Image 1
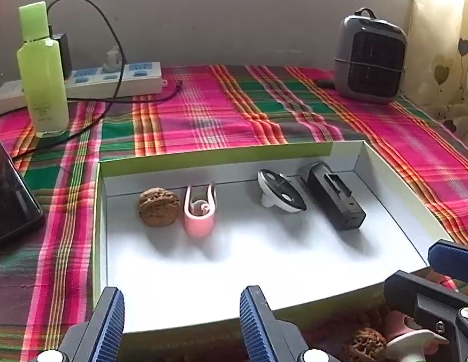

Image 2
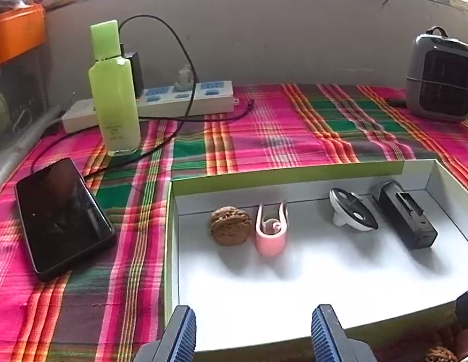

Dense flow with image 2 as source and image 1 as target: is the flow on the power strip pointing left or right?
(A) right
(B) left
(B) left
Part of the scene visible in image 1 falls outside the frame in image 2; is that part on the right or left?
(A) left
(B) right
(B) right
